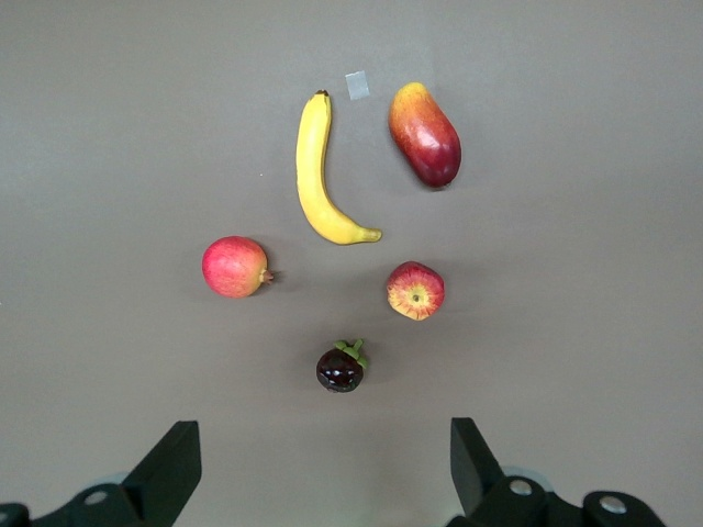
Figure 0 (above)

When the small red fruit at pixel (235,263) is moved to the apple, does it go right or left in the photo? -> Right
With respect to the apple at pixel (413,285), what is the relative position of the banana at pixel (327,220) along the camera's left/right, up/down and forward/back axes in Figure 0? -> Left: 0.103 metres; up: 0.081 metres; forward: 0.026 metres
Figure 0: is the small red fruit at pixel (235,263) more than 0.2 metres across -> No
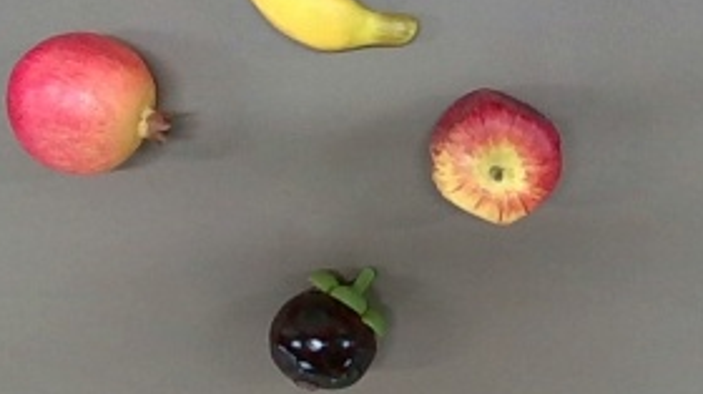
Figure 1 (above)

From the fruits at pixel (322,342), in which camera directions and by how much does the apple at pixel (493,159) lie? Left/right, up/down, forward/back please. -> Right: 0.090 metres; up: 0.104 metres; back: 0.035 metres
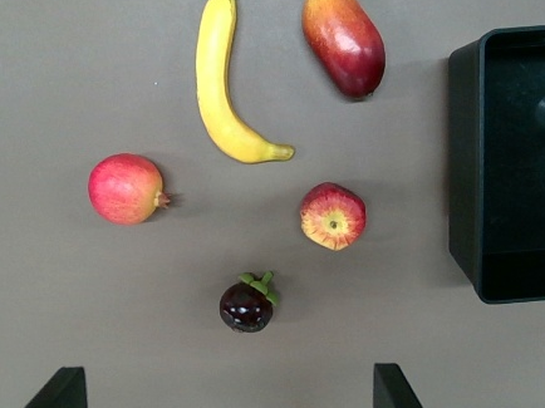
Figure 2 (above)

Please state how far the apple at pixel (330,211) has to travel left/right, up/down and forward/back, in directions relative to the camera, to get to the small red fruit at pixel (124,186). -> Left: 0.215 metres; up: 0.026 metres; forward: 0.006 metres
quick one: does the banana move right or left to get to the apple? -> Right
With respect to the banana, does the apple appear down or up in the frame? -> Down
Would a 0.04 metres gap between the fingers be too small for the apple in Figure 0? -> Yes
